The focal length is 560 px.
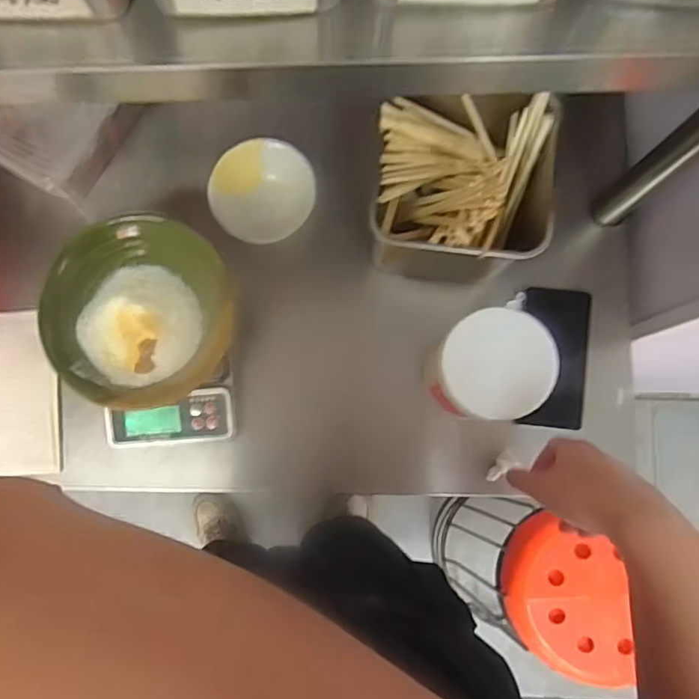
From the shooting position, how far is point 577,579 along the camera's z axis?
954mm

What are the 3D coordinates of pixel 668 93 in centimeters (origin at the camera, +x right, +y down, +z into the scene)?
(36.1, -29.0, 72.3)

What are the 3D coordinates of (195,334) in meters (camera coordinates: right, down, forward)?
(-0.174, -0.014, 0.602)

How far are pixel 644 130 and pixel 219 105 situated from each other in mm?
537

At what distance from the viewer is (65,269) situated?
0.578m

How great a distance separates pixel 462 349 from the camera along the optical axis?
568mm

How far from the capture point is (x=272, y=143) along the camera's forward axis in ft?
2.211

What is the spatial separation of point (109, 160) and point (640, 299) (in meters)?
0.670

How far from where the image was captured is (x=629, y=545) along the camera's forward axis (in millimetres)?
418

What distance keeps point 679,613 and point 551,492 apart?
4.57 inches

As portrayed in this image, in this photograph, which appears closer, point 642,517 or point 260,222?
point 642,517

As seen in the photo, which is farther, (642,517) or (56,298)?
(56,298)

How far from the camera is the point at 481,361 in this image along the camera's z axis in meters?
0.567

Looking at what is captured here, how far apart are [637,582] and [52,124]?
739 millimetres

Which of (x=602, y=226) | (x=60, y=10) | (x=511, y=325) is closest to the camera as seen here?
(x=60, y=10)

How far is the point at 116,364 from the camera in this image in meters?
0.584

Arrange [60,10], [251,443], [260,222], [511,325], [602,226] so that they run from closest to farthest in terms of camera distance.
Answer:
[60,10]
[511,325]
[260,222]
[602,226]
[251,443]

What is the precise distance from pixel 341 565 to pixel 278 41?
23.09 inches

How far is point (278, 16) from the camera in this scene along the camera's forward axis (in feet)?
1.380

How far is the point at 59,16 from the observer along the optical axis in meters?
0.408

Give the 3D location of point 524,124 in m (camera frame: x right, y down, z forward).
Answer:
(0.174, -0.228, 0.625)

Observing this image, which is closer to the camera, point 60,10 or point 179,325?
point 60,10

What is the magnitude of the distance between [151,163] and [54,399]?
33.3cm
